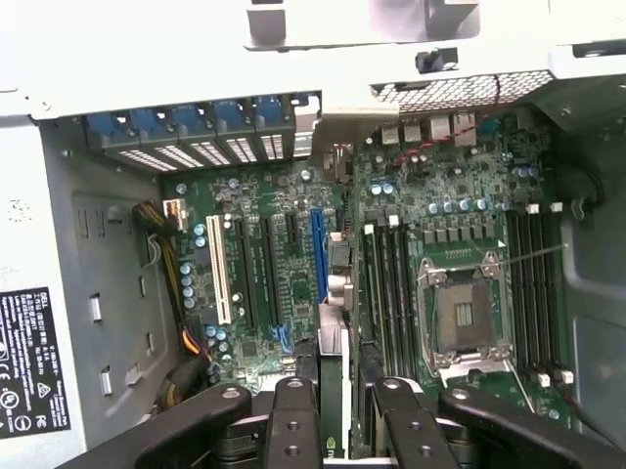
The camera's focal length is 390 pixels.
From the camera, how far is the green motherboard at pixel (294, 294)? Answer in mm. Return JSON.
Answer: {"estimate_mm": 317}
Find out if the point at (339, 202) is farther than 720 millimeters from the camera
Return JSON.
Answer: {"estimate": false}
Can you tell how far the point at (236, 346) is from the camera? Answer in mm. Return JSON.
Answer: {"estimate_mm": 316}
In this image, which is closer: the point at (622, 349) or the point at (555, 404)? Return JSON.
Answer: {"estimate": "point at (622, 349)"}
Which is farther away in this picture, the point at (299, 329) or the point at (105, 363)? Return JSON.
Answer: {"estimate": "point at (299, 329)"}
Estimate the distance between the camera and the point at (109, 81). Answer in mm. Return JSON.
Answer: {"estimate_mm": 158}
